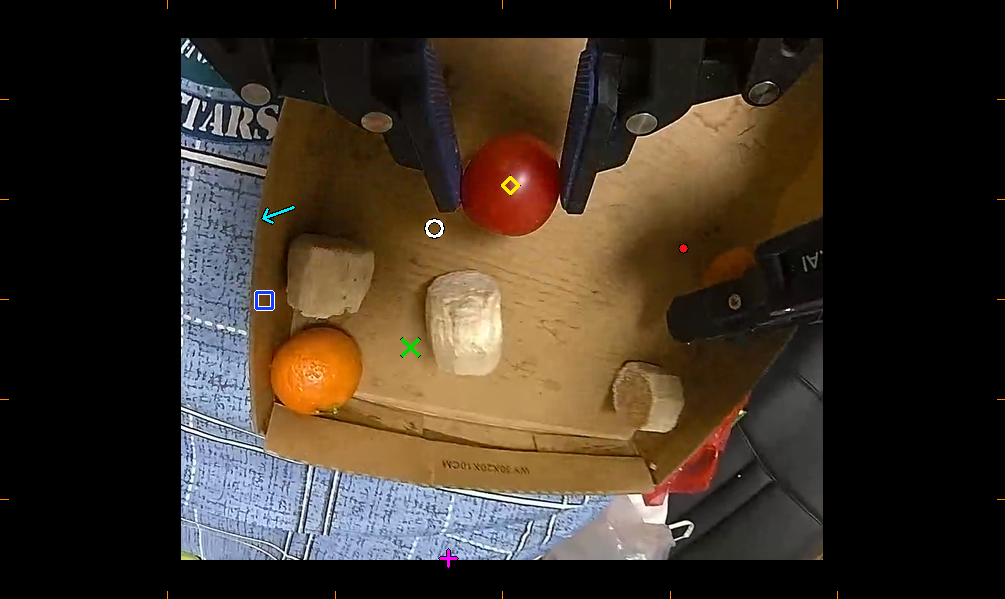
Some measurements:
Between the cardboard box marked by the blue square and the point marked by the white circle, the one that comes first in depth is the cardboard box marked by the blue square.
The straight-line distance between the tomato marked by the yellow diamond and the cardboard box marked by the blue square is 3.3 inches.
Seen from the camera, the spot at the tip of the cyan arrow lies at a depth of 3.9 inches.
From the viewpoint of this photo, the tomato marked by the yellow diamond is 4.3 inches away.
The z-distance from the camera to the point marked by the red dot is 6.5 inches.
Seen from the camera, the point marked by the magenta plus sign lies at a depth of 9.8 inches.
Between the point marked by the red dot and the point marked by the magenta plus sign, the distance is 10.0 inches.
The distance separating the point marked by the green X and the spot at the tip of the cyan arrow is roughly 3.3 inches.
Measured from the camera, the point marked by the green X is 6.5 inches away.
